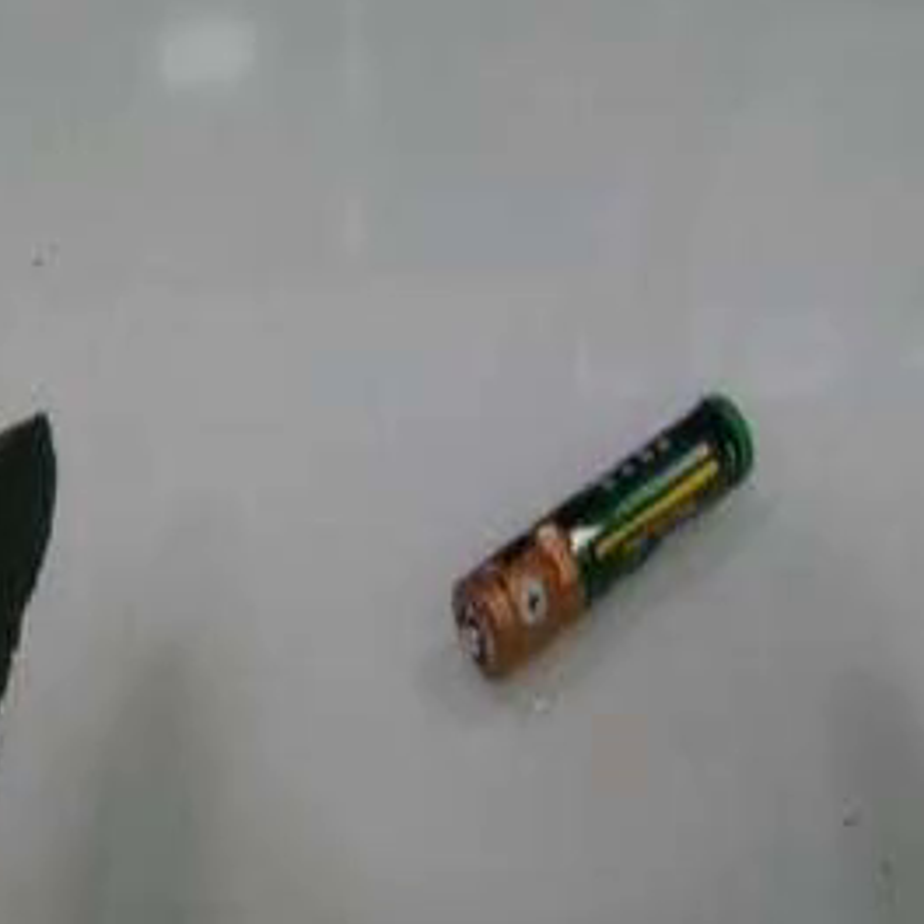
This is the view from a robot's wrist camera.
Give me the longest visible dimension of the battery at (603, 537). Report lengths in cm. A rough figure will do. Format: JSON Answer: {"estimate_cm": 4}
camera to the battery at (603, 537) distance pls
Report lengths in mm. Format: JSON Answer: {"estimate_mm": 133}
